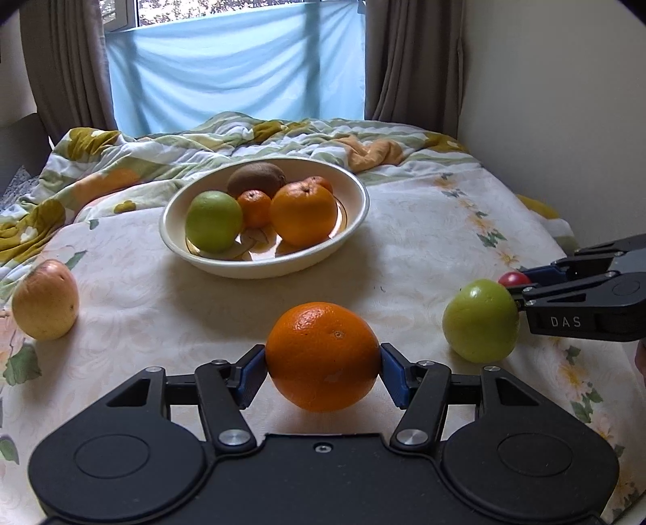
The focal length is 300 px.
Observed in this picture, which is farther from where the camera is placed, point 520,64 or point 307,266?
point 520,64

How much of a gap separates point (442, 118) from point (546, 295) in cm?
136.4

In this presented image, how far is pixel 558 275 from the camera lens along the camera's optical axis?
17.8 centimetres

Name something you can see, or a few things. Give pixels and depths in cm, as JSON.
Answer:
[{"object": "green apple", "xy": [213, 221], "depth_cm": 22.3}, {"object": "tomato", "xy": [513, 278], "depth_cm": 20.5}, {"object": "small mandarin", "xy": [253, 207], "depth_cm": 25.5}, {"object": "kiwi", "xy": [256, 179], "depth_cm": 27.6}]

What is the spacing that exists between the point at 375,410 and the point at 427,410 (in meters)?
0.10

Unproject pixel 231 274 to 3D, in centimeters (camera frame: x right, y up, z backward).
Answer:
(-6.5, 0.6, -20.8)

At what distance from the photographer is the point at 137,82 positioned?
1.03m

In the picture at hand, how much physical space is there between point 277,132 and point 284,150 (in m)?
0.19

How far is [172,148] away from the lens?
0.78m

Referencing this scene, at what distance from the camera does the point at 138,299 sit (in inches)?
8.58

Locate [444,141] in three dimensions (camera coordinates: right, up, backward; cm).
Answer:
(44.2, 51.7, -95.9)

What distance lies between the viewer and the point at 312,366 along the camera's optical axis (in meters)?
0.12

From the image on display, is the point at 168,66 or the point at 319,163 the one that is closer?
the point at 319,163

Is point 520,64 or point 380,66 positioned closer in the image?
point 520,64

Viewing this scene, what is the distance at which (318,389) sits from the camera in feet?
0.40

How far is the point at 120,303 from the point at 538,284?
336mm

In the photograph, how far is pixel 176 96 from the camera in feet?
3.74

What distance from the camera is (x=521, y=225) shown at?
28.6 cm
